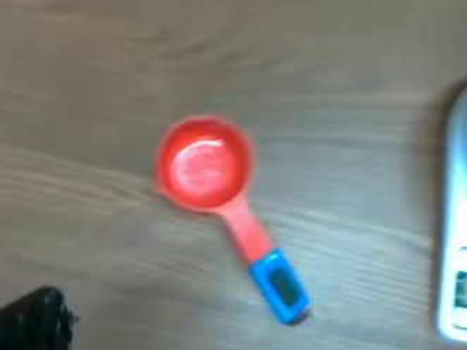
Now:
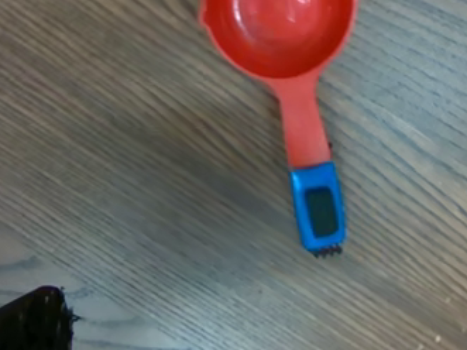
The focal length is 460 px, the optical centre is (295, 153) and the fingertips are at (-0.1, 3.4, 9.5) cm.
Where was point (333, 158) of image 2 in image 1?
[277, 248]
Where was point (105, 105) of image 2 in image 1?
[107, 279]
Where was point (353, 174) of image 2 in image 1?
[295, 257]
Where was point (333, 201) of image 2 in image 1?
[289, 276]
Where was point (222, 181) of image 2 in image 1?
[205, 299]
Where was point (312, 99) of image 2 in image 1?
[247, 210]
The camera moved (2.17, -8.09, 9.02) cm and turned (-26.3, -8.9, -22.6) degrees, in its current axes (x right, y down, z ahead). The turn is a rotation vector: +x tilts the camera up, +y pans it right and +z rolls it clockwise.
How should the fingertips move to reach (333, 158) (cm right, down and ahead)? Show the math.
In image 1: (277, 248)
Lens distortion: small
Without the rotation = (277, 248) rotated by (26.3, 8.9, 22.6) degrees = (355, 38)
Disparity in y = 38 - 158 = -120 px
Pixels from centre = 38 - 153 = -115 px
Depth = (focal length * move down - pixels from centre * move ahead) / disparity = (460 * (-8.09) - (-115) * 9.02) / (-120) = (-3721.4 - (-1037.3)) / (-120) = -2684.1 / (-120) = 22.4 cm
Right of the camera = (x - centre x) * depth / focal length = (333 - 295) * 22.4 / 460 = 1.9 cm
Down from the camera = (y - centre y) * depth / focal length = (158 - 153) * 22.4 / 460 = 0.2 cm
Offset = (right, down, depth) - fingertips = (1.9, 0.2, 22.4) - (-0.1, 3.4, 9.5) = (2.0, -3.2, 12.9) cm
If I closed now, would that point be between the fingertips? no
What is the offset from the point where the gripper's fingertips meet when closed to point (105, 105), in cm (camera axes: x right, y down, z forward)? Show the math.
In image 1: (107, 279)
Lens distortion: small
Without the rotation = (107, 279) rotated by (26.3, 8.9, 22.6) degrees = (192, 2)
Disparity in y = 2 - 105 = -103 px
Pixels from centre = 2 - 153 = -151 px
Depth = (focal length * move down - pixels from centre * move ahead) / disparity = (460 * (-8.09) - (-151) * 9.02) / (-103) = (-3721.4 - (-1362.02)) / (-103) = -2359.38 / (-103) = 22.9 cm
Right of the camera = (x - centre x) * depth / focal length = (105 - 295) * 22.9 / 460 = -9.5 cm
Down from the camera = (y - centre y) * depth / focal length = (105 - 153) * 22.9 / 460 = -2.4 cm
Offset = (right, down, depth) - fingertips = (-9.5, -2.4, 22.9) - (-0.1, 3.4, 9.5) = (-9.4, -5.8, 13.4) cm
If I closed now, would that point be between the fingertips? no
